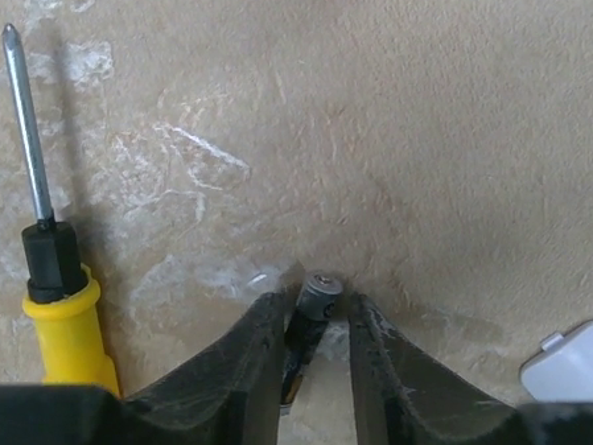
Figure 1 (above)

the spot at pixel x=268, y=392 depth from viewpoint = 8 cm.
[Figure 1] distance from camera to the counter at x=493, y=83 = 13 cm.
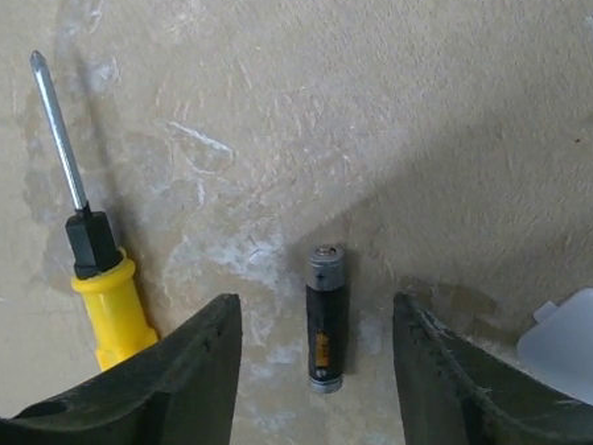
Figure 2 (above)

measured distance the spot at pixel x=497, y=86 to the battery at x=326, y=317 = 7 cm.
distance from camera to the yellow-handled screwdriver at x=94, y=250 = 17 cm.
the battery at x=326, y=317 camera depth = 15 cm.
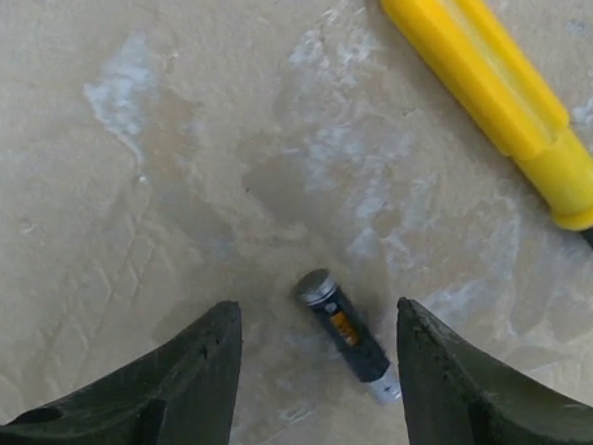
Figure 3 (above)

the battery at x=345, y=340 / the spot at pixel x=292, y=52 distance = 7 cm.
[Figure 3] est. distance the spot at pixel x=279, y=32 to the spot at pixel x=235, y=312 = 7 cm.
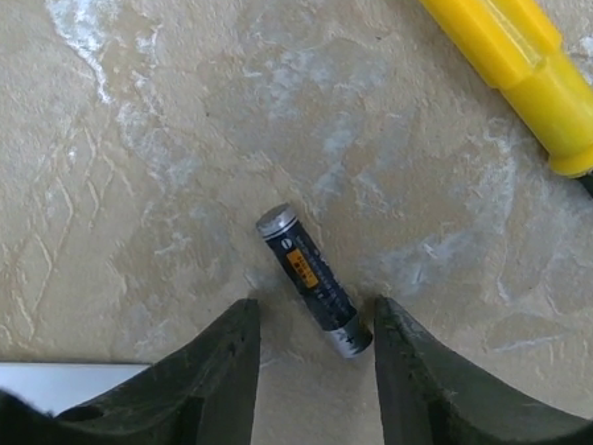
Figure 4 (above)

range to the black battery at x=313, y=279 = 14 cm.
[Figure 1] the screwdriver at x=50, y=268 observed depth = 14 cm.
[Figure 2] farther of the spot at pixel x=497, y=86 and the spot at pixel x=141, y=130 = The spot at pixel x=141, y=130.
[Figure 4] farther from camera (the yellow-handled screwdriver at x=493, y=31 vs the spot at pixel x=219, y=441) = The yellow-handled screwdriver at x=493, y=31.
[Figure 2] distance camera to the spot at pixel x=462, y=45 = 12 cm.
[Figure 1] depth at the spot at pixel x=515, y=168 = 13 cm.
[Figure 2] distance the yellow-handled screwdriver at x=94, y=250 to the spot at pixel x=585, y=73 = 14 cm.
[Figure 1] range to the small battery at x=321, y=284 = 15 cm.
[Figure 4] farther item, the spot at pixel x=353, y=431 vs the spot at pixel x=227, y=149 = The spot at pixel x=353, y=431.
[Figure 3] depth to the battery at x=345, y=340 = 15 cm.
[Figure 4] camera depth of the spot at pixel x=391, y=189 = 14 cm.
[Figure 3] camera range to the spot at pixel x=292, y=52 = 14 cm.
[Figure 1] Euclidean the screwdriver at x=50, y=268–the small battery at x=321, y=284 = 7 cm.
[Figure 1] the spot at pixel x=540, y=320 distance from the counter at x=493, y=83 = 6 cm.
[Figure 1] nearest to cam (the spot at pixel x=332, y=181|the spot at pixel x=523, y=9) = The spot at pixel x=523, y=9.
